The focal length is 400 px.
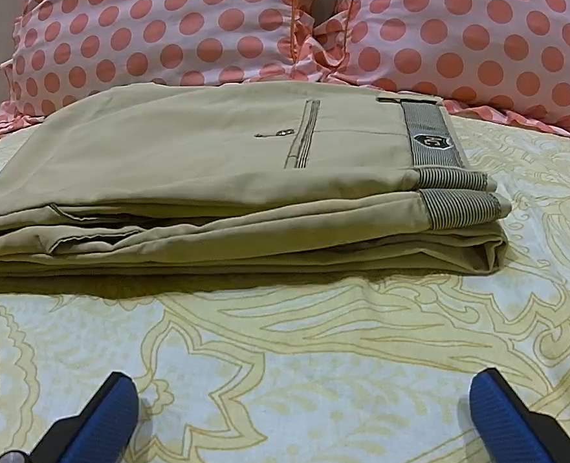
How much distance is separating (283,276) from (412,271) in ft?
0.173

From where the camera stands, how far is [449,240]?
6.00 inches

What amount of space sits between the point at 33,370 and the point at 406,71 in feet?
1.331

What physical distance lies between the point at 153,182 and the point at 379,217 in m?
0.098

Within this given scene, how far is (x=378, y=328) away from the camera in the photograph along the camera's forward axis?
132 millimetres

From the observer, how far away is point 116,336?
0.438 ft

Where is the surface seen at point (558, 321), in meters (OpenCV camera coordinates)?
(0.103, 0.032, 0.121)

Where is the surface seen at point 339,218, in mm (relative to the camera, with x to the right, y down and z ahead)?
(20, -5, 145)

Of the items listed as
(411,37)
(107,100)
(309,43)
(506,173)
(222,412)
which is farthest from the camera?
(309,43)

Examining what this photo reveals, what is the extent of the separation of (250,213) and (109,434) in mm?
97

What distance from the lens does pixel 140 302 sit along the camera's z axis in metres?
0.148

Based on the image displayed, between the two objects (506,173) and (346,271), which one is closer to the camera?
(346,271)

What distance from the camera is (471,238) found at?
152 millimetres

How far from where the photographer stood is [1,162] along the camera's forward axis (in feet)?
1.071

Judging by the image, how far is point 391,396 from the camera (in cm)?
10.8

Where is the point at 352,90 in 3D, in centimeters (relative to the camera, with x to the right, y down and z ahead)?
(5.6, -12.1, 32.2)

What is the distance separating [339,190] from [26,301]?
145mm

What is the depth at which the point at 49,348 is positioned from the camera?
0.418 feet

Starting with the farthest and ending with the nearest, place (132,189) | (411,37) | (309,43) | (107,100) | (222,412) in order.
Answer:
(309,43), (411,37), (107,100), (132,189), (222,412)

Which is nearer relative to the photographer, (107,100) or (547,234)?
(547,234)

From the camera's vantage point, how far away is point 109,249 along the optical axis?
145 mm

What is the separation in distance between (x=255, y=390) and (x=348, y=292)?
54 millimetres
